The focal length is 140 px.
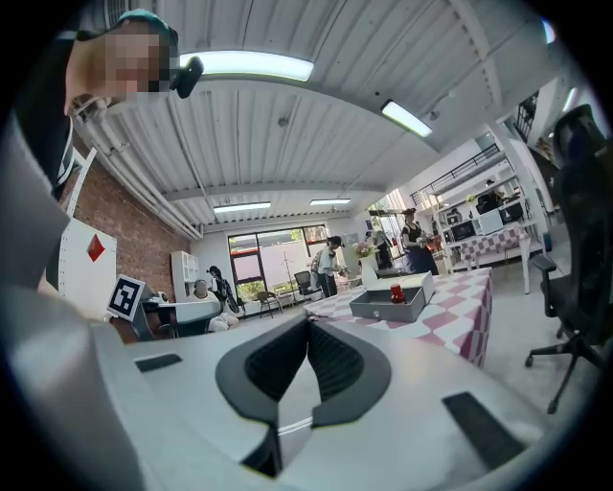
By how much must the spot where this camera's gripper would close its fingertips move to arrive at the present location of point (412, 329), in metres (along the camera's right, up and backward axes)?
(0.281, -0.172, -0.183)

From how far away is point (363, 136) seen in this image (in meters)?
2.116

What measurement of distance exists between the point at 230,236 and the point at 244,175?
2590 millimetres

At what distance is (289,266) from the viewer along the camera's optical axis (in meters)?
4.792

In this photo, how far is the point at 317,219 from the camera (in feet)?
16.787

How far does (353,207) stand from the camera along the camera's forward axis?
5.040 m

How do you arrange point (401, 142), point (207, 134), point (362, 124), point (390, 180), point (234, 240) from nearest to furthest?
point (207, 134) → point (362, 124) → point (401, 142) → point (390, 180) → point (234, 240)

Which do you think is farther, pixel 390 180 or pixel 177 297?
pixel 390 180

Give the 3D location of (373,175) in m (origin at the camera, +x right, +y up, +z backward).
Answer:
(1.778, 1.791, -3.429)

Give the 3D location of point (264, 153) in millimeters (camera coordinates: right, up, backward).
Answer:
(-682, 1461, -2117)

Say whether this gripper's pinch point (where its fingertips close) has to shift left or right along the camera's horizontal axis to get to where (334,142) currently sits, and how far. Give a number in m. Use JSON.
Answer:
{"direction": "right", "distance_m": 0.504}

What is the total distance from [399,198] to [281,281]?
5868mm

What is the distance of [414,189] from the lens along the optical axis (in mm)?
5704

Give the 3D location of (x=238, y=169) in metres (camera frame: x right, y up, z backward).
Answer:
(-1.195, 1.302, -2.272)

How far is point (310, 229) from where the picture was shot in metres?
5.092

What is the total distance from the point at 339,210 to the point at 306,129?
348.5 centimetres

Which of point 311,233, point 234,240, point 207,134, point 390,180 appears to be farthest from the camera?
point 311,233

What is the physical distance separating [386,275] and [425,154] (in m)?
3.648

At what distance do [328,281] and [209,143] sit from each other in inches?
115.94

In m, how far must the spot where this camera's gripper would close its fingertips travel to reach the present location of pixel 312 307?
0.759

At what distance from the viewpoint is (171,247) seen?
8.642 ft

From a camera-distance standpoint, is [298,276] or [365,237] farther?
[365,237]

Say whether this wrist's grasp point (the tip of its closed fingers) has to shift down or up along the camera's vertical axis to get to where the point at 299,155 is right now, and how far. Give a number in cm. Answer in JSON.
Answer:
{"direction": "up", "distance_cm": 161.0}

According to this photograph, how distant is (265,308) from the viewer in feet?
12.971

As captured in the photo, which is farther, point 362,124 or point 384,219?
point 384,219

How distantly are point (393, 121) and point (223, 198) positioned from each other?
11.865ft

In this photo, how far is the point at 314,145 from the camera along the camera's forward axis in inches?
86.16
